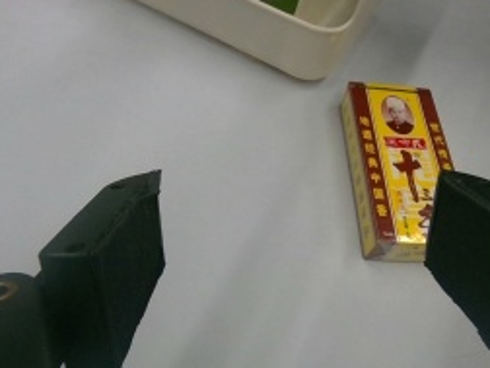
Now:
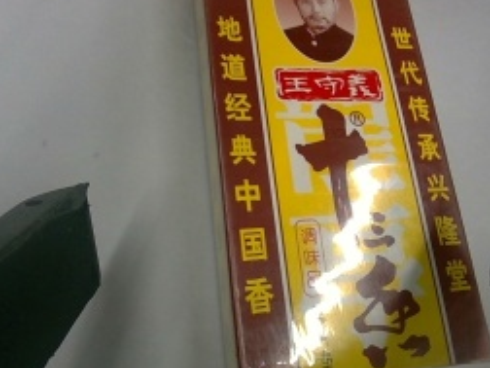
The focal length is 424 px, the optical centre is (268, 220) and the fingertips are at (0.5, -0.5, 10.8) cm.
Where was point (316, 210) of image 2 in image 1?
[401, 185]
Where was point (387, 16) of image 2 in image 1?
[428, 118]
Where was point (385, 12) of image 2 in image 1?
[427, 117]
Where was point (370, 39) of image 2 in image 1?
[421, 127]
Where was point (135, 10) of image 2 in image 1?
[315, 114]
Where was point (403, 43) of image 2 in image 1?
[435, 129]
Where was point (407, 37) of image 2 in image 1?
[436, 127]
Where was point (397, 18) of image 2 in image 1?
[432, 119]
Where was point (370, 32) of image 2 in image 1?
[421, 124]
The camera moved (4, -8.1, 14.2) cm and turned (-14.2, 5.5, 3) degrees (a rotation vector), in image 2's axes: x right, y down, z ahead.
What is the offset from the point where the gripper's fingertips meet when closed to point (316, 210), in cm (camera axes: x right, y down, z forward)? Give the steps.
Match in image 1: (401, 185)
Lens distortion: small
Corrected for the turn = (401, 185) rotated by (14.2, -5.5, -3) degrees = (358, 71)
Disparity in y = 71 - 210 = -139 px
Pixels from centre = 71 - 220 = -149 px
Depth = (focal length × move down - pixels from centre × move ahead) / disparity = (424 × (-8.1) - (-149) × 14.2) / (-139) = (-3434.4 - (-2115.8)) / (-139) = -1318.6 / (-139) = 9.5 cm
Right of the camera = (x - centre x) × depth / focal length = (316 - 268) × 9.5 / 424 = 1.1 cm
Down from the camera = (y - centre y) × depth / focal length = (210 - 220) × 9.5 / 424 = -0.2 cm
Offset = (right, down, depth) - fingertips = (1.1, -0.2, 9.5) - (0.5, -0.5, 10.8) = (0.6, 0.3, -1.3) cm
Would closing now pinch that exact spot? yes
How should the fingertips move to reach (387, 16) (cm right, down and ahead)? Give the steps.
Match in image 1: (428, 118)
Lens distortion: small
Corrected for the turn = (428, 118) rotated by (14.2, -5.5, -3) degrees = (387, -5)
Disparity in y = -5 - 16 = -21 px
Pixels from centre = -5 - 220 = -225 px
Depth = (focal length × move down - pixels from centre × move ahead) / disparity = (424 × (-8.1) - (-225) × 14.2) / (-21) = (-3434.4 - (-3195)) / (-21) = -239.4 / (-21) = 11.4 cm
Right of the camera = (x - centre x) × depth / focal length = (387 - 268) × 11.4 / 424 = 3.2 cm
Down from the camera = (y - centre y) × depth / focal length = (16 - 220) × 11.4 / 424 = -5.5 cm
Offset = (right, down, depth) - fingertips = (3.2, -5.5, 11.4) - (0.5, -0.5, 10.8) = (2.7, -5.0, 0.6) cm
Would closing now pinch that exact spot? no
